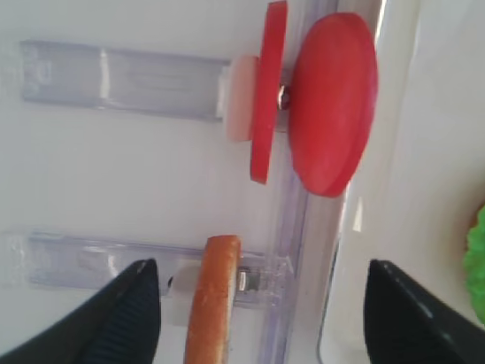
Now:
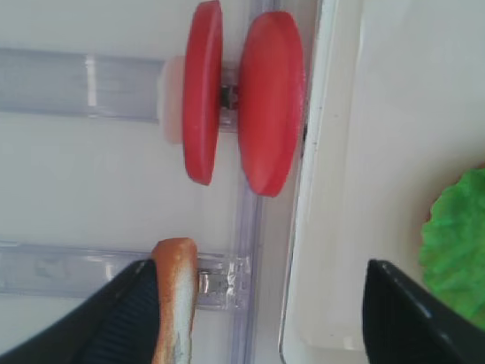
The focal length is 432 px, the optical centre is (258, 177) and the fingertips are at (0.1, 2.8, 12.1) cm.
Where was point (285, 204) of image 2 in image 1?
[328, 206]
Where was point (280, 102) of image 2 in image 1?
[352, 103]
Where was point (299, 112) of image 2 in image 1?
[372, 112]
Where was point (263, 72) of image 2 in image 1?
[330, 72]
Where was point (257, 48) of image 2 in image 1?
[322, 48]
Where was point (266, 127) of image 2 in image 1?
[334, 127]
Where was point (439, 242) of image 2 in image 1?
[484, 247]
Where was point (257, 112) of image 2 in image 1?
[322, 113]
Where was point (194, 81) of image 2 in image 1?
[272, 80]
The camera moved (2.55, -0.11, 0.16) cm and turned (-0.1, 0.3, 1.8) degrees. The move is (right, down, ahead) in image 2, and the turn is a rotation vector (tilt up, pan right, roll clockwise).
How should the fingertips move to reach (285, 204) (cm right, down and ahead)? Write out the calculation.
Match in image 1: (328, 206)
Lens distortion: small
Without the rotation = (328, 206) rotated by (0.1, -0.3, -1.8) degrees = (327, 203)
Parallax in x = 327 - 285 = 42 px
Pixels from centre = 327 - 258 = 69 px
Depth = (focal length · move right - pixels from centre · move ahead) / parallax = (432 · 2.55 - 69 · 0.16) / 42 = (1101.6 - 11.04) / 42 = 1090.56 / 42 = 26.0 cm
Right of the camera = (x - centre x) · depth / focal length = (285 - 258) · 26.0 / 432 = 1.6 cm
Down from the camera = (y - centre y) · depth / focal length = (204 - 177) · 26.0 / 432 = 1.6 cm
Offset = (right, down, depth) - fingertips = (1.6, 1.6, 26.0) - (0.1, 2.8, 12.1) = (1.5, -1.2, 13.9) cm
Between the fingers? no
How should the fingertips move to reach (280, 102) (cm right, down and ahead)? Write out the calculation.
Match in image 1: (352, 103)
Lens distortion: small
Without the rotation = (352, 103) rotated by (0.1, -0.3, -1.8) degrees = (347, 99)
Parallax in x = 347 - 280 = 67 px
Pixels from centre = 347 - 258 = 89 px
Depth = (focal length · move right - pixels from centre · move ahead) / parallax = (432 · 2.55 - 89 · 0.16) / 67 = (1101.6 - 14.24) / 67 = 1087.36 / 67 = 16.2 cm
Right of the camera = (x - centre x) · depth / focal length = (280 - 258) · 16.2 / 432 = 0.8 cm
Down from the camera = (y - centre y) · depth / focal length = (102 - 177) · 16.2 / 432 = -2.8 cm
Offset = (right, down, depth) - fingertips = (0.8, -2.8, 16.2) - (0.1, 2.8, 12.1) = (0.7, -5.6, 4.1) cm
Between the fingers? no
